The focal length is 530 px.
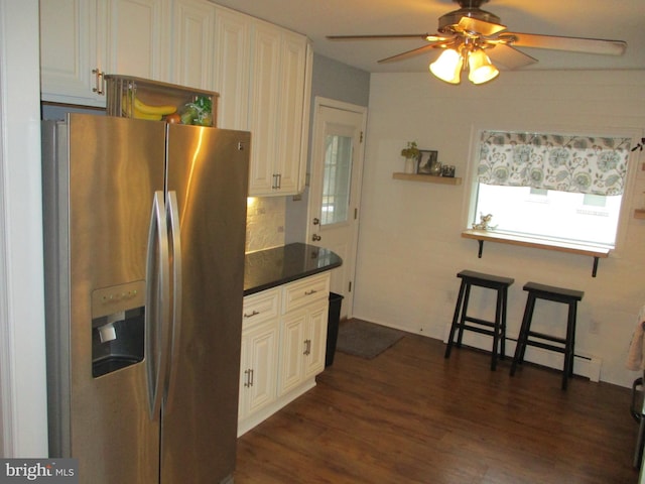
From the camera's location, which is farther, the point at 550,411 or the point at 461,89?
the point at 461,89

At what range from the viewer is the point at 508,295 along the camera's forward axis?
15.5 ft

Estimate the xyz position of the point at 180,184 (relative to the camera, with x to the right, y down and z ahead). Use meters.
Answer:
(-0.57, -0.23, 2.13)

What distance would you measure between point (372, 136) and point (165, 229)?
11.7ft

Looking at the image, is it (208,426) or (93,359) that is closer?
(93,359)

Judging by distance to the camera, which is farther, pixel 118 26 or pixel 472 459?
pixel 472 459

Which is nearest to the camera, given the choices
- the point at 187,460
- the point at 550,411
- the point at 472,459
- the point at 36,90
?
the point at 36,90

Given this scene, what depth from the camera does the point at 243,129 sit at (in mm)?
3303

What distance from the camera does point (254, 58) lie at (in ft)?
10.8

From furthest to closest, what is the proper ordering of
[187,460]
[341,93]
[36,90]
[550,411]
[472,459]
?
[341,93] > [550,411] > [472,459] > [187,460] > [36,90]

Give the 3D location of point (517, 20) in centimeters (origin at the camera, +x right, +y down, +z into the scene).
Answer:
(107, -121, 292)

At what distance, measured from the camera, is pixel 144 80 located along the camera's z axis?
225 cm

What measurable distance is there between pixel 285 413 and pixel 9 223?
2204 mm

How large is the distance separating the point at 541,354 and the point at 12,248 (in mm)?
4151

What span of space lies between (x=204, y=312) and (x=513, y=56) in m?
1.96

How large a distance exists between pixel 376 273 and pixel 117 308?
144 inches

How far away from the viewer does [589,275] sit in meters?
4.37

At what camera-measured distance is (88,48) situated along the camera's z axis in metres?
2.30

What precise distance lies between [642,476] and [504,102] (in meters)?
3.13

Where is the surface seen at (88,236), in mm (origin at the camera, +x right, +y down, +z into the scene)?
(-805, -19, 1832)

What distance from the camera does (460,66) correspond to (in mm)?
2531

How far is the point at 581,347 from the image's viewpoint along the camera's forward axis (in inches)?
175

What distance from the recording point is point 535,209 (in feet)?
15.4
